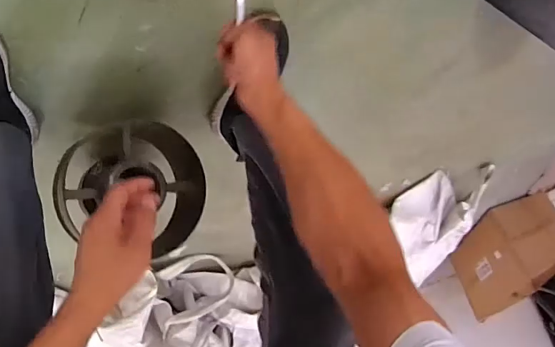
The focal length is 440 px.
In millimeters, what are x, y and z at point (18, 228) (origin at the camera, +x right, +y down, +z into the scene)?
(-322, 84, 494)

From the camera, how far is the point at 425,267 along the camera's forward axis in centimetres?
222.3

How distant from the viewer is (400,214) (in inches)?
64.81

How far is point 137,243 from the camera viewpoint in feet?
1.307

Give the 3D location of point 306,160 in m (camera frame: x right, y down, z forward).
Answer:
(0.030, -0.013, 0.456)

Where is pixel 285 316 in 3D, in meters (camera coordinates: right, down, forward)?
(0.020, 0.182, 0.546)

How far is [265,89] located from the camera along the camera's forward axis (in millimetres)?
520

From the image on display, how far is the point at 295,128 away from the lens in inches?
18.75

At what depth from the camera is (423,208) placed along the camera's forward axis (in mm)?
1687

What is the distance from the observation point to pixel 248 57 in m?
0.523

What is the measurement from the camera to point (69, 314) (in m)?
0.350

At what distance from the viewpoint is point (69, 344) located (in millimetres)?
343
